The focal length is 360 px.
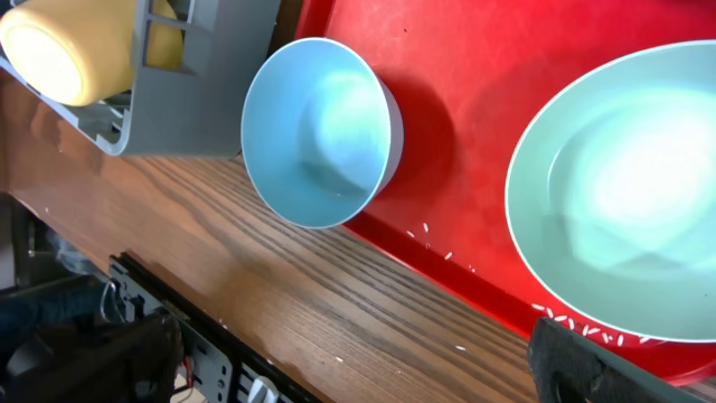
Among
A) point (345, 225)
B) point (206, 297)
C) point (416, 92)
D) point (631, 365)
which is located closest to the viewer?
point (631, 365)

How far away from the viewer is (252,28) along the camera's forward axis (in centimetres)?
27.8

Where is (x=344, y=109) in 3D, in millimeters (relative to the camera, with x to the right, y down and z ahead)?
(-8, -67, 266)

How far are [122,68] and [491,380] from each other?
328 mm

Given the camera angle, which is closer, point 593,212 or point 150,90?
point 593,212

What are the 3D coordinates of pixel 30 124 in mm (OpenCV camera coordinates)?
(-515, -120, 571)

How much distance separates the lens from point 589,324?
206mm

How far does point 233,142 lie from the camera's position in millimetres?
320

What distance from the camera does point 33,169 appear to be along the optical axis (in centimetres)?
59.5

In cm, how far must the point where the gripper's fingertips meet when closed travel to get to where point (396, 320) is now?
19.1

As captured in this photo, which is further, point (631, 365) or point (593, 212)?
point (593, 212)

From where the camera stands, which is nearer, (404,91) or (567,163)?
(567,163)

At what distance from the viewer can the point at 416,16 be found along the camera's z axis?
0.231 metres

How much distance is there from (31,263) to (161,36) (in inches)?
101.91

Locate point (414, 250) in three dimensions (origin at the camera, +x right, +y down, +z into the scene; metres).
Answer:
(0.041, 0.034, 0.251)

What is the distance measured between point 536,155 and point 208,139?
0.243 meters

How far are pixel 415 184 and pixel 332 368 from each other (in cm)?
18.2

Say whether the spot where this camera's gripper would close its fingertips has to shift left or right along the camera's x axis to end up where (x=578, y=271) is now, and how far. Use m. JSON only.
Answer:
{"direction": "right", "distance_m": 0.118}

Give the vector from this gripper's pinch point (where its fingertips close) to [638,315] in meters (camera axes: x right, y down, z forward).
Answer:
(0.129, 0.017, 0.068)

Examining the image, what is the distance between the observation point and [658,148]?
6.95 inches

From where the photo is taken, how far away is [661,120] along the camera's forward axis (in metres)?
0.174

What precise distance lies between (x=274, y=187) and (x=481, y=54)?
16.3 cm

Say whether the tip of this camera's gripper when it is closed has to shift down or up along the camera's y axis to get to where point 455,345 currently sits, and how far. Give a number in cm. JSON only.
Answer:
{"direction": "down", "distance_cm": 6.7}

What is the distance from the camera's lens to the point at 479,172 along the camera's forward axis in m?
0.225

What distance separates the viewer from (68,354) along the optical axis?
291 mm

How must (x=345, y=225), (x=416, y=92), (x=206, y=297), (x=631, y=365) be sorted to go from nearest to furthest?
(x=631, y=365)
(x=416, y=92)
(x=345, y=225)
(x=206, y=297)

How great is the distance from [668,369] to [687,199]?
0.087 meters
